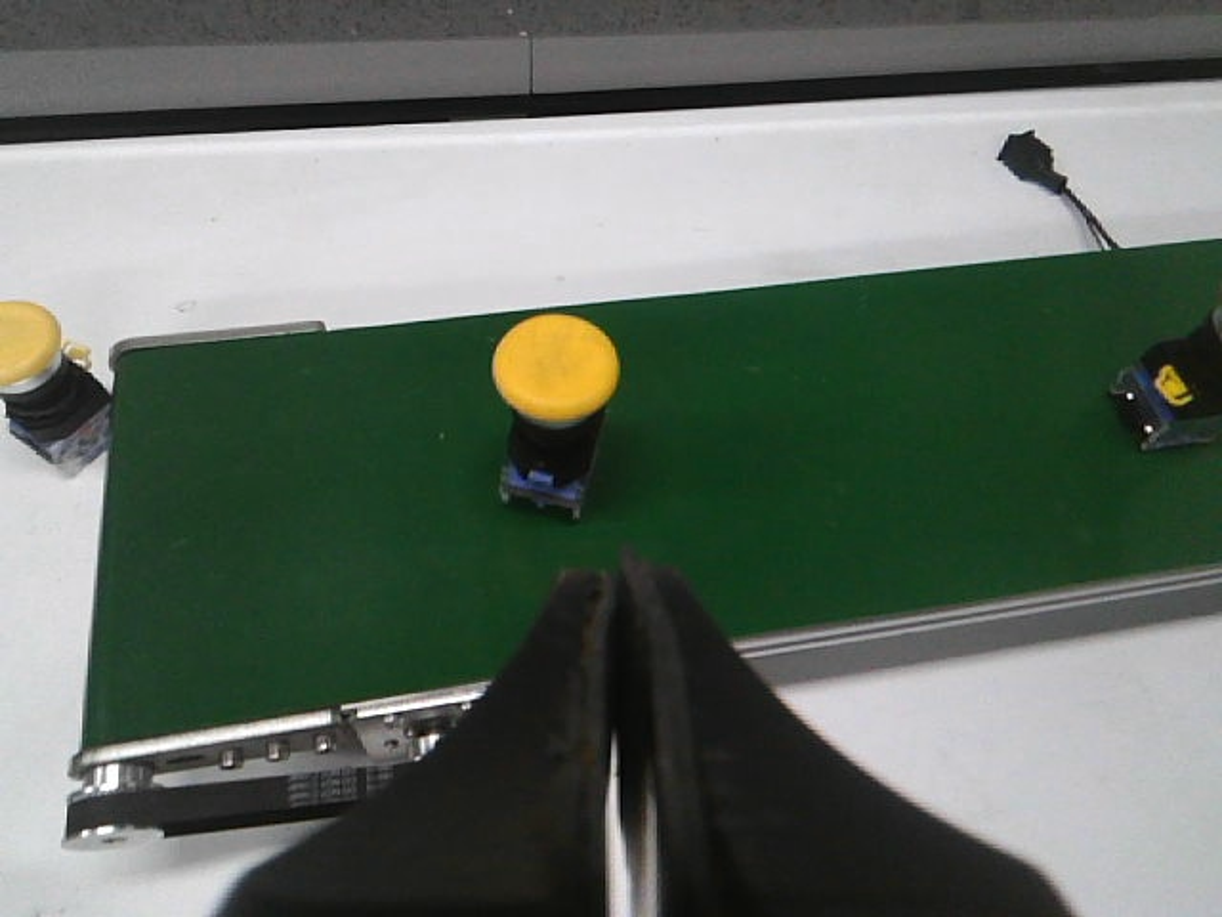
what is distance of the yellow button @ <554, 363> to the camera
No need to be exact. Tell me briefly.

The yellow button @ <554, 363> is at a depth of 277 mm.

Give me the range from the camera to the green conveyor belt. No need to be exact. Use a full sentence.

The green conveyor belt lies at roughly 359 mm from the camera.

How broad is the yellow button @ <554, 363>? No need to be exact. Use a full sentence.

Side to side, the width of the yellow button @ <554, 363> is about 37 mm.

Please give distance of the green conveyor belt @ <860, 447> from the yellow button @ <554, 363>. No need to be exact. Use a full sentence.

The yellow button @ <554, 363> lies at a distance from the green conveyor belt @ <860, 447> of about 141 mm.

